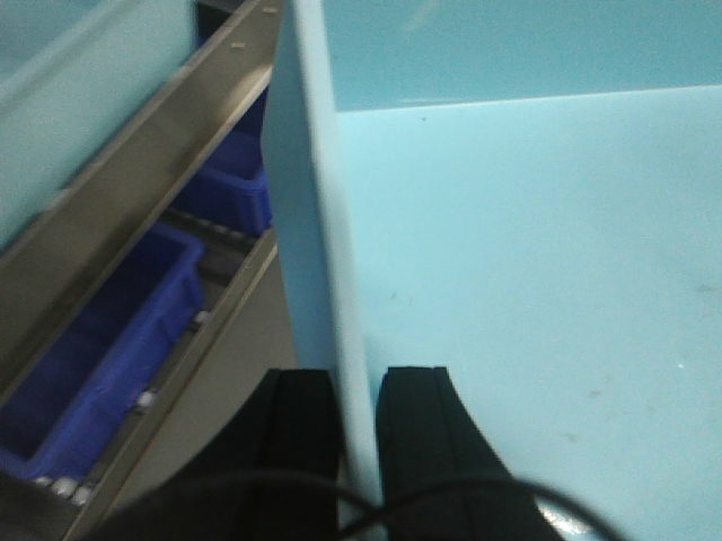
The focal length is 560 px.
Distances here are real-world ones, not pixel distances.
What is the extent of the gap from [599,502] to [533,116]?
141 mm

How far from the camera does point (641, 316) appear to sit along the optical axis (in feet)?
0.66

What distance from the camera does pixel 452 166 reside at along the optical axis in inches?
8.42

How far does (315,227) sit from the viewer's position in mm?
111

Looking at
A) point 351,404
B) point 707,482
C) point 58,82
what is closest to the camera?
point 351,404

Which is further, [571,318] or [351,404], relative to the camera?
[571,318]

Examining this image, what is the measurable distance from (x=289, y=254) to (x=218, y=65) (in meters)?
0.34

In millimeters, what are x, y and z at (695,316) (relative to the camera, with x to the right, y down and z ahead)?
(125, 25, 203)

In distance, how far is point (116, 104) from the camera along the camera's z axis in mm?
367

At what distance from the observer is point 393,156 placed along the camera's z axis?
0.701ft

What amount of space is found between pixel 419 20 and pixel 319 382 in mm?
142

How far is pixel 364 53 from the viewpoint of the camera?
0.661 feet

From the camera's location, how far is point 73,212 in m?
0.35

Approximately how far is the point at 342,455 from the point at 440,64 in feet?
0.52

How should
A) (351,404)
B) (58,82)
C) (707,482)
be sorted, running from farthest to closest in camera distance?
1. (58,82)
2. (707,482)
3. (351,404)

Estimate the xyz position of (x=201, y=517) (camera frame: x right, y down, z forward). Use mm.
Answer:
(-17, 32, 65)

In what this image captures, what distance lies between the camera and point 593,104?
231 millimetres

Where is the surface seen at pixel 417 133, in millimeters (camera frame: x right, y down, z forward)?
(28, -44, 218)

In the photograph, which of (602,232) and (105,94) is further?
(105,94)

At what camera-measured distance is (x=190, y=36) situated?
1.395ft

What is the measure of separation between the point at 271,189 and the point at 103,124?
225 millimetres

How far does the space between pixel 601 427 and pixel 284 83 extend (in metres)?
0.15
